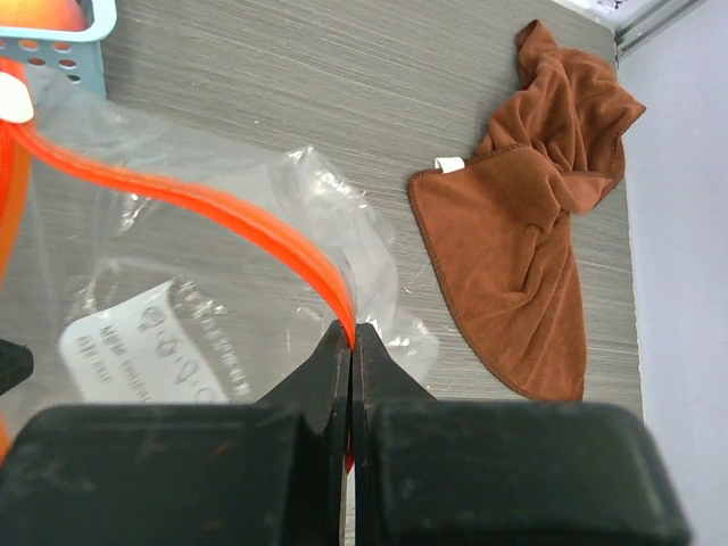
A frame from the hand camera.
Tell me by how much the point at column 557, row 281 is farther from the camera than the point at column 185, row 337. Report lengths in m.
0.109 metres.
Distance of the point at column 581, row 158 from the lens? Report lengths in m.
0.446 metres.
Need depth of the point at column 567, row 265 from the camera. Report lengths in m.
0.427 metres.
